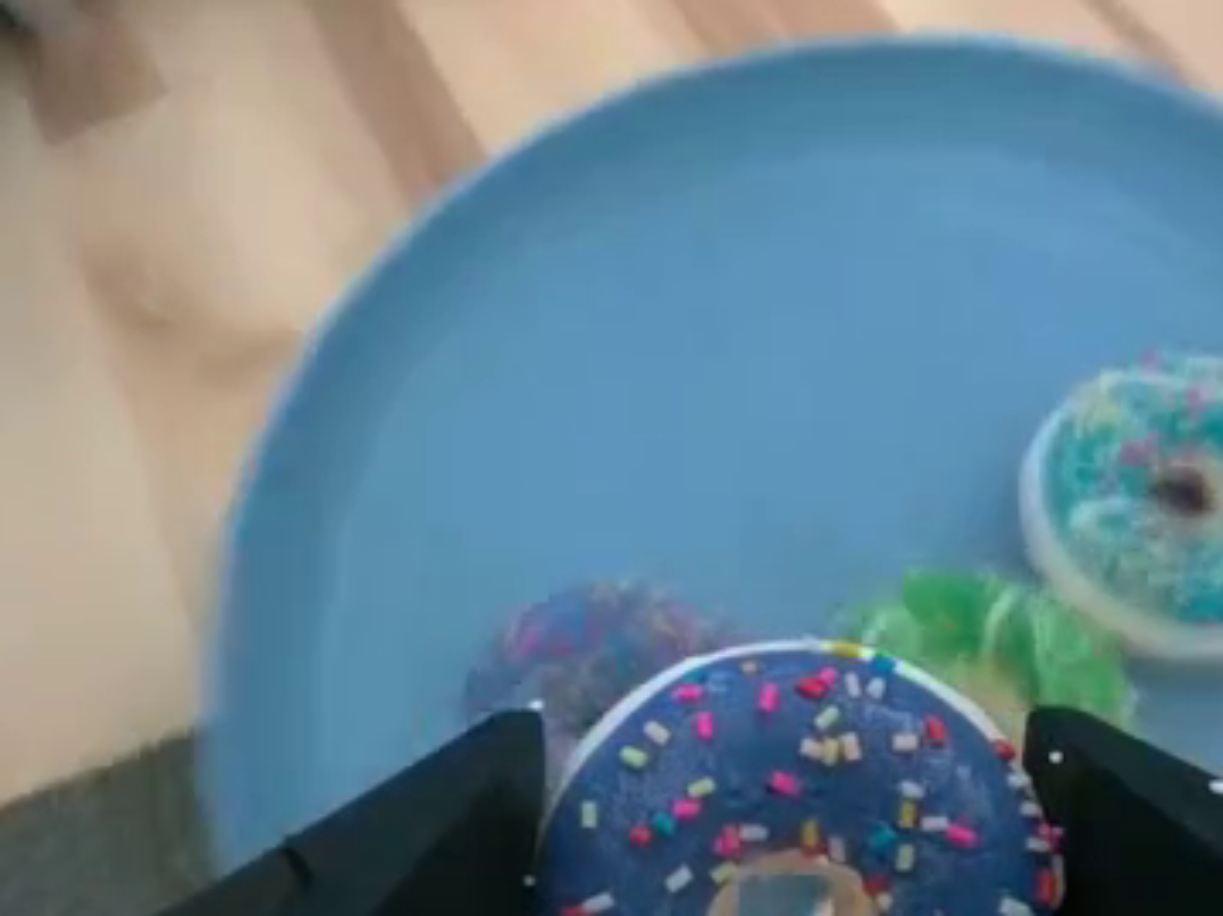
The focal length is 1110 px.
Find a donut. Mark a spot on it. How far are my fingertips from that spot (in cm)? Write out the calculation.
Where the fingertips would meet: pixel (795, 768), depth ≈ 11.0 cm
Donut: pixel (795, 801), depth ≈ 9.5 cm
Forward = object depth − fingertip depth = 9.5 − 11.0 = -1.5 cm
Right of the fingertips ≈ -0.1 cm
Down from the fingertips ≈ 0.0 cm
Straight-line distance = √(forward² + right² + down²) = √((-1.5)² + (-0.1)² + 0.0²) = 1.5 cm
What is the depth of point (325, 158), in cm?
25.4
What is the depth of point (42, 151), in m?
0.270
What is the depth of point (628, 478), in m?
0.199
